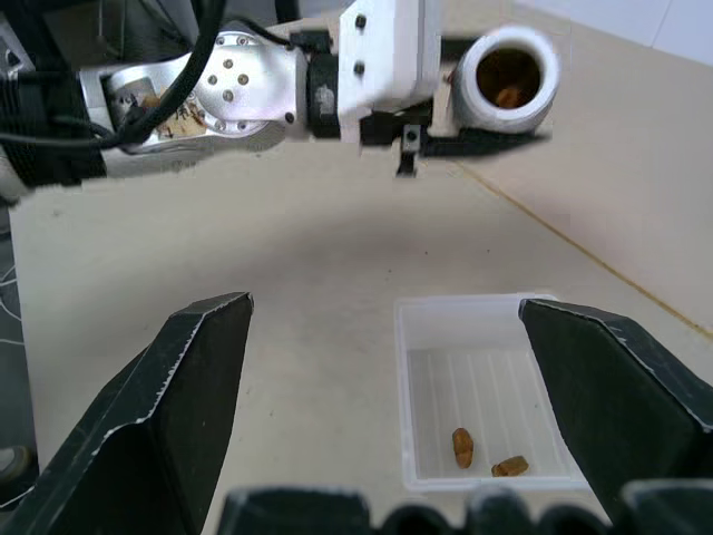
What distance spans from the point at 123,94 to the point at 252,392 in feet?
0.605

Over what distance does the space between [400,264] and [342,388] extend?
11.1 centimetres

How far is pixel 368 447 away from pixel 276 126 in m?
0.186

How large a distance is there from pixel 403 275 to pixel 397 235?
43 millimetres

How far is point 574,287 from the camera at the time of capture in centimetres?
32.2

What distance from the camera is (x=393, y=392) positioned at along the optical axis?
273 mm

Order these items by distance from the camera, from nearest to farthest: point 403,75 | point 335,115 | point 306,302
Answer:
point 403,75
point 335,115
point 306,302

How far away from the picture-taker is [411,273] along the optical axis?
1.108 feet

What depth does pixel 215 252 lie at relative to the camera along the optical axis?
36.3 centimetres

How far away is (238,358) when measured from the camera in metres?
0.096

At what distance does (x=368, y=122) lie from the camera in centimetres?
22.6

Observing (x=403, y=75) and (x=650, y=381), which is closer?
(x=650, y=381)

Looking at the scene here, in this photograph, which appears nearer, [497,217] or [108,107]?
[108,107]

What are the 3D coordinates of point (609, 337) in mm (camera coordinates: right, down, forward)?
(43, 12, 73)

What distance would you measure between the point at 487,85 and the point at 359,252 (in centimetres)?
16.9

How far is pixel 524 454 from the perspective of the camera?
0.801 ft

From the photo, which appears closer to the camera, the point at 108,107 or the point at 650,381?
the point at 650,381

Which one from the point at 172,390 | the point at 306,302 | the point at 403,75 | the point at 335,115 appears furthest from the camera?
the point at 306,302

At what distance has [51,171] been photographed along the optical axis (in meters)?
0.239

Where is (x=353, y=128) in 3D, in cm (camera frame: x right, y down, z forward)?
(0.1, -7.2, 23.1)

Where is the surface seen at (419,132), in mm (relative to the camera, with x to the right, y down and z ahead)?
(35, -69, 229)

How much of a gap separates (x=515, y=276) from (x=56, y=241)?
0.384 m

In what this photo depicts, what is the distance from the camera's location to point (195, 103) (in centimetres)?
23.1
